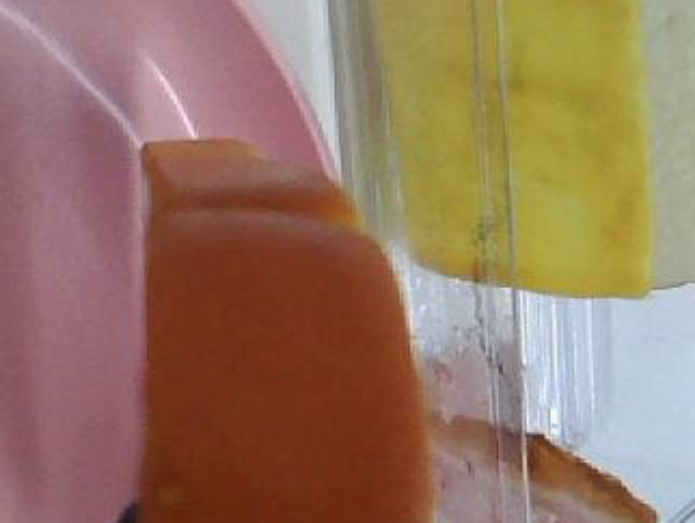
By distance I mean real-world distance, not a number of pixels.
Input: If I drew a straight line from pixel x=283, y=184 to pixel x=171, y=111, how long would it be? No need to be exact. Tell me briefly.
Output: Looks like 13 centimeters.
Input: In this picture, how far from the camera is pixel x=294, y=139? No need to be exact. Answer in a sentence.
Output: That's 22 centimeters.
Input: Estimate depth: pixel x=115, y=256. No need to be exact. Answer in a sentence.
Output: It's roughly 22 centimeters from the lens.
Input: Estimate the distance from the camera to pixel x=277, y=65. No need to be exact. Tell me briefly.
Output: Around 21 centimeters.
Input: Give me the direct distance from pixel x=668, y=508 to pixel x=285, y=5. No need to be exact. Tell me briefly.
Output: 20 centimeters or so.
